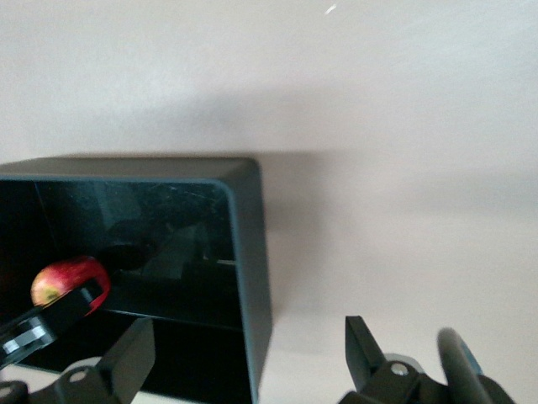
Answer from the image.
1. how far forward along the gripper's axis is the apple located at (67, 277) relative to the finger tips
191 mm
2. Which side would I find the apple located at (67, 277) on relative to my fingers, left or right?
Left
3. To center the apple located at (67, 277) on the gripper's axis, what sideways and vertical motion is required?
Left by 212 mm and down by 44 mm
